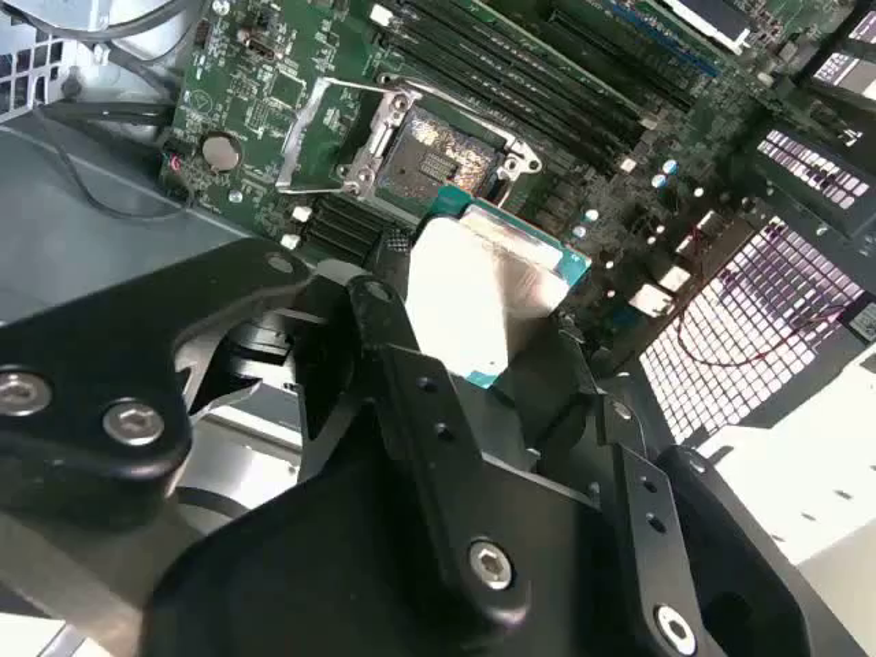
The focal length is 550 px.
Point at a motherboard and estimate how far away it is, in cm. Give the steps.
Location: (591, 117)
Endpoints: (163, 171), (732, 171)
Size in the image = 732 - 163 = 569 px
Real size: about 33.1 cm
Distance from the camera = focal length * real size / size in the image = 550 * 33.1 / 569 = 32.0 cm
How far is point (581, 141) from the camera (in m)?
0.302
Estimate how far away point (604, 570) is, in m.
0.076
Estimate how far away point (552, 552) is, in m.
0.075
